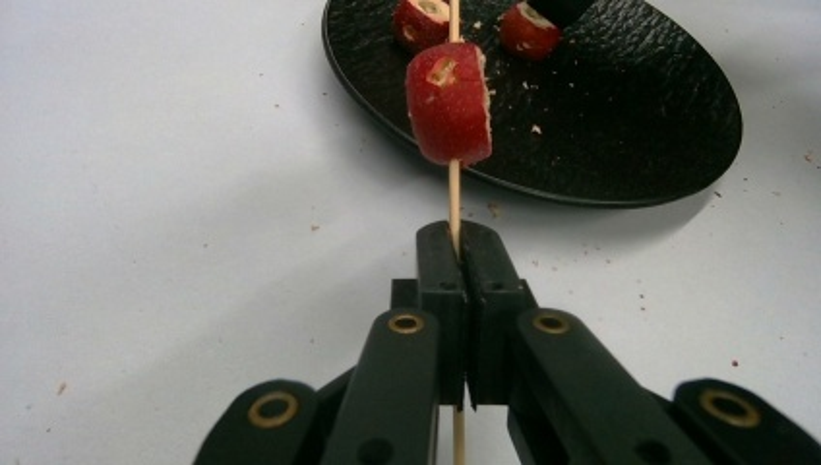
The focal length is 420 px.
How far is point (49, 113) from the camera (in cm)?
16.8
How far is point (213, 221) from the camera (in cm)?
15.0
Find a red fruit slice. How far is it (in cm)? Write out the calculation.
Position in the image: (448, 99)
Endpoints: (442, 45), (454, 157)
Size in pixels = sqrt((454 - 442)^2 + (157 - 45)^2) = 113 px
True size: about 2.3 cm
Depth = focal length * true size / size in pixels = 420 * 2.3 / 113 = 8.5 cm
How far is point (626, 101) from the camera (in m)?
0.214
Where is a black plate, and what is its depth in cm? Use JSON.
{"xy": [628, 101], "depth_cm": 21.4}
